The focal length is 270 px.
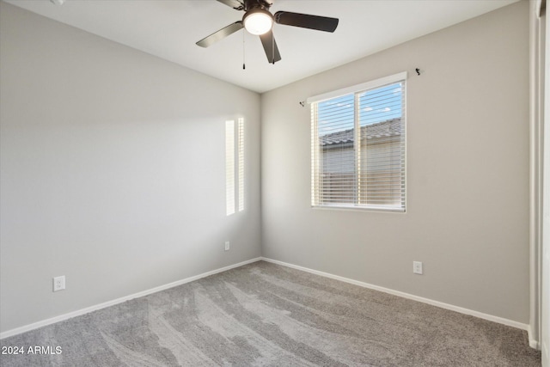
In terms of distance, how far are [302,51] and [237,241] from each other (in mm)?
2628

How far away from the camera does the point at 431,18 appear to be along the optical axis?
2.38m

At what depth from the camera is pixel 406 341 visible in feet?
6.68

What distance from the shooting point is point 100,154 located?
2609 mm

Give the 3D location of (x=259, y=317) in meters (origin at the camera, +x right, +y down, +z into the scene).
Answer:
(-0.13, 1.20, 2.42)

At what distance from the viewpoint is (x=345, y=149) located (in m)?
3.32

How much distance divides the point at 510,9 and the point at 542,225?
1753 mm

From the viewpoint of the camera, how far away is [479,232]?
2.36 metres

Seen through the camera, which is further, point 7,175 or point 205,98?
point 205,98

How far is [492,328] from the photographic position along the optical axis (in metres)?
2.18

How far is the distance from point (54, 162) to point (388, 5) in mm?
3113

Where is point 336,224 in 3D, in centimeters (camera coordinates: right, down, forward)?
(76, 51, 335)

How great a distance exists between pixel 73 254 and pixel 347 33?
3272 mm

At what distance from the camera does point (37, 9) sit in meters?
2.21

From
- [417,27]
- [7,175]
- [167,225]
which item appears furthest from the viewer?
[167,225]

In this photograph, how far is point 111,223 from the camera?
105 inches

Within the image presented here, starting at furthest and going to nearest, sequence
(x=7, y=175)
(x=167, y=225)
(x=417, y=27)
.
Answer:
(x=167, y=225)
(x=417, y=27)
(x=7, y=175)

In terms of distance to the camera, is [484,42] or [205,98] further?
[205,98]

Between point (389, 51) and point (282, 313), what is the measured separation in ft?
9.45

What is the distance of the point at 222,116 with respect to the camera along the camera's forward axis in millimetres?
3701

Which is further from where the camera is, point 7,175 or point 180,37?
point 180,37

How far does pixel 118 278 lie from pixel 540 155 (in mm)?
3715

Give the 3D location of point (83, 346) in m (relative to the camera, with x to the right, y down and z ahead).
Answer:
(-1.42, 1.21, 2.00)
